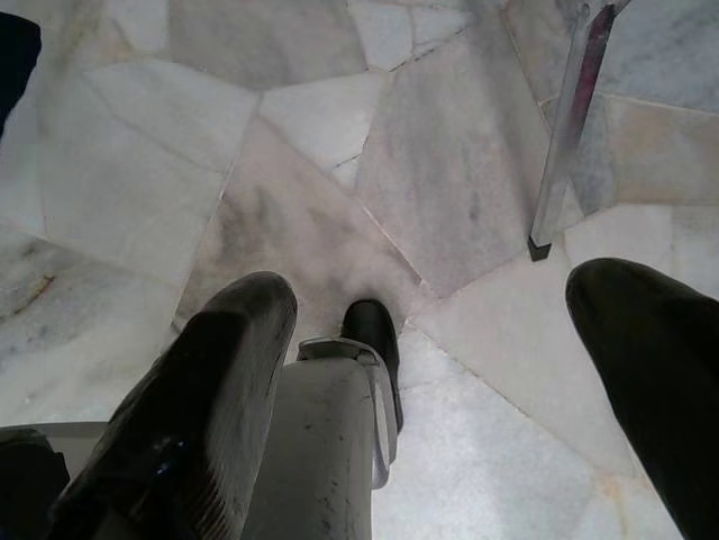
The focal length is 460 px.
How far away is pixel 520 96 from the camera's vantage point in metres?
0.63

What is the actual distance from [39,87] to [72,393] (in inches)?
18.18

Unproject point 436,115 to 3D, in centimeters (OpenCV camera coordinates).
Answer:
(10.7, -21.1, 63.7)

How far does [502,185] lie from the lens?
24.77 inches

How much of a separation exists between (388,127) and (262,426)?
606mm

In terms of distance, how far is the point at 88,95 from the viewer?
67.6 centimetres

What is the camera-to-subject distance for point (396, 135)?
25.19 inches

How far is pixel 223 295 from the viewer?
0.08m

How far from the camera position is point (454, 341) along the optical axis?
2.063 ft

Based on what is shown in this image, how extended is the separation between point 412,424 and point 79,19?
2.545ft

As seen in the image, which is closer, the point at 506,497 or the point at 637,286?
the point at 637,286

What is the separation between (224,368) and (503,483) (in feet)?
2.19

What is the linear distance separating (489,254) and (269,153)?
1.124 ft

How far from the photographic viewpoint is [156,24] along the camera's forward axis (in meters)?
0.67

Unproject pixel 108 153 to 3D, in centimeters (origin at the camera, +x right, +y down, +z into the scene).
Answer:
(-37.3, -16.6, 66.9)

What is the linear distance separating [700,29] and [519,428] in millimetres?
601

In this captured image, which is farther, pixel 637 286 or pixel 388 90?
pixel 388 90

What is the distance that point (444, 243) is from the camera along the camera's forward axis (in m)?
0.63

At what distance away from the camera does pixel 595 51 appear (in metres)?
0.35

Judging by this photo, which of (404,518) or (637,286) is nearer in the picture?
(637,286)

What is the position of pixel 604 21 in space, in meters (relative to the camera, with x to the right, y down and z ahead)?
(0.179, -0.178, 0.329)
